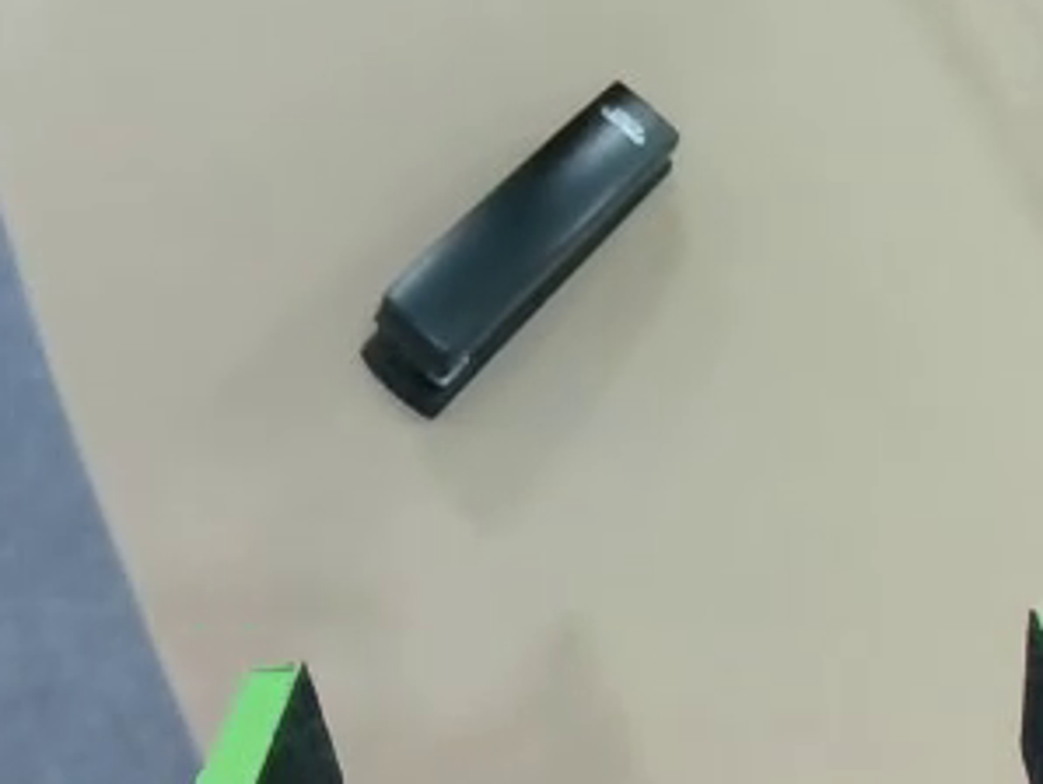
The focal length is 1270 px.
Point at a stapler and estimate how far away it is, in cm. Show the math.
Location: (516, 250)
Endpoints: (382, 383), (650, 102)
Size in the image = √((650 − 382)² + (383 − 102)²) = 388 px
Actual size ≈ 12.1 cm
Distance = focal length × actual size / size in the image = 1270 × 12.1 / 388 = 39.6 cm
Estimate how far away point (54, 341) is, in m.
0.397
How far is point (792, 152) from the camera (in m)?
0.440
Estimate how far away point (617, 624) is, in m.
0.394
